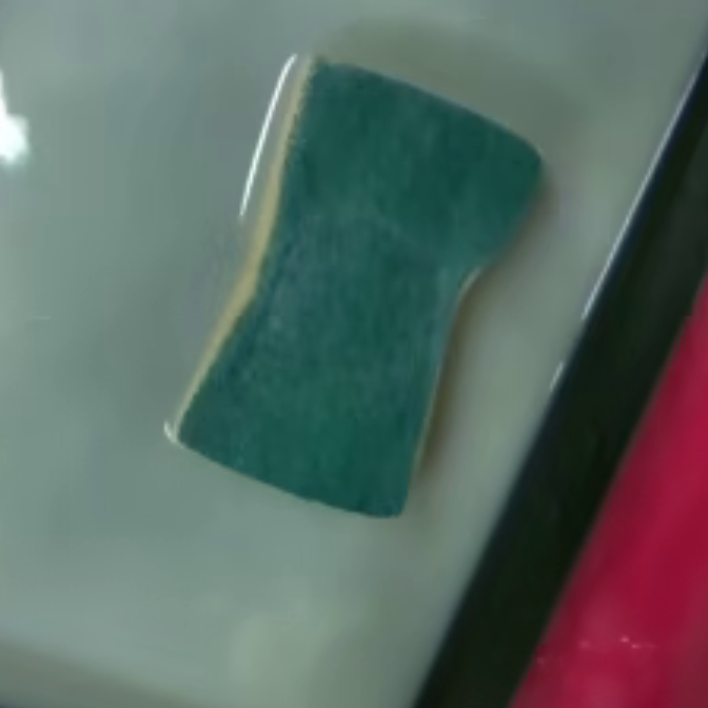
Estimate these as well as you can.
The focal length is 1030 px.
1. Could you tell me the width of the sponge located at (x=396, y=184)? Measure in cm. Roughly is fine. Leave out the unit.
5
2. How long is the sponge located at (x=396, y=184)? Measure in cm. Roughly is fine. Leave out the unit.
9
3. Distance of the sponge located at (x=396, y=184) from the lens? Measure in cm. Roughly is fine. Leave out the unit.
22
